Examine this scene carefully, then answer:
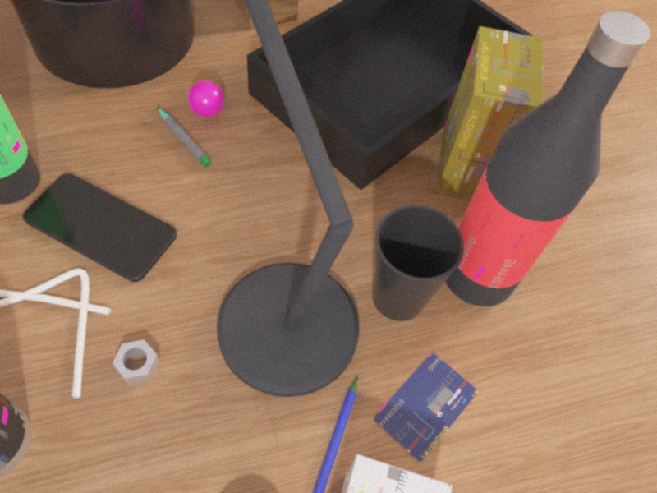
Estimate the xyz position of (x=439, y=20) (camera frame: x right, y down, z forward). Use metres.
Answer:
(0.147, -0.299, 0.810)

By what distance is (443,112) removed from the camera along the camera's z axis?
0.685 m

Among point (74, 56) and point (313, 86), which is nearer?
point (74, 56)

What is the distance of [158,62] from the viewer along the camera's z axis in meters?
0.708

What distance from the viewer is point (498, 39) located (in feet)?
1.911

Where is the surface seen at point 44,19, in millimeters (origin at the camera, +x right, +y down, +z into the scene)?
(-292, -234, 632)

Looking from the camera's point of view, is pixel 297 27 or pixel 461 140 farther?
pixel 297 27

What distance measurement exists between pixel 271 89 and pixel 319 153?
1.262ft

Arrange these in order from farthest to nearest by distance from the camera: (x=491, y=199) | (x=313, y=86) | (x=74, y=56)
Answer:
1. (x=313, y=86)
2. (x=74, y=56)
3. (x=491, y=199)

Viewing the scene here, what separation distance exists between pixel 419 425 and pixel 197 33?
542 millimetres

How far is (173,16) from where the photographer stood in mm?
684

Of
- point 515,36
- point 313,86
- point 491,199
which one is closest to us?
point 491,199

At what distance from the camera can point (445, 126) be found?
70.1 centimetres

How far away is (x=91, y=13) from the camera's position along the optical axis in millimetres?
620

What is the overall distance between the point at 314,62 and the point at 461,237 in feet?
1.138

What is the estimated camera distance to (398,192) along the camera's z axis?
0.664 meters

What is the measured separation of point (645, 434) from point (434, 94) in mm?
429

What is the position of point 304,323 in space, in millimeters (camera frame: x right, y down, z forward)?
(-22, 70, 556)

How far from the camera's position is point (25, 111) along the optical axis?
0.682m

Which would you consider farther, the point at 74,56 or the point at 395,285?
the point at 74,56

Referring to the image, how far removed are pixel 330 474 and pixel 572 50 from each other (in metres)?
0.627

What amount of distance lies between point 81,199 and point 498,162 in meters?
0.408

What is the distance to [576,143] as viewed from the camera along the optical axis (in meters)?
0.418
